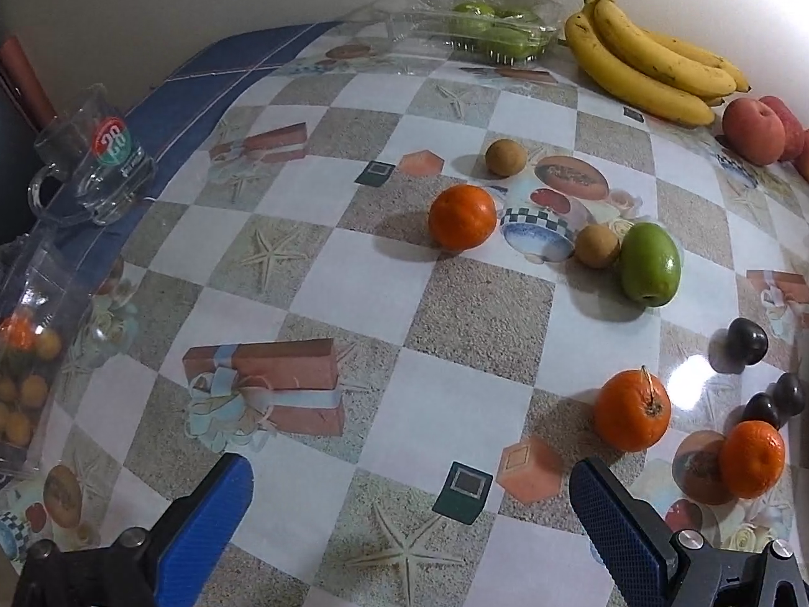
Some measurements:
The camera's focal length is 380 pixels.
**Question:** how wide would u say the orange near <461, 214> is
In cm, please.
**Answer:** 3.6 centimetres

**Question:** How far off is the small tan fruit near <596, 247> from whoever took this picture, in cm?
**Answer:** 18.2 centimetres

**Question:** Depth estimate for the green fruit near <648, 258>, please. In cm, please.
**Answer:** 16.2 centimetres

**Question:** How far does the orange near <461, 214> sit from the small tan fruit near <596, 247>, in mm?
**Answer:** 75 millimetres

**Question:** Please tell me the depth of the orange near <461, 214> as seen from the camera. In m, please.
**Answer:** 0.182 metres

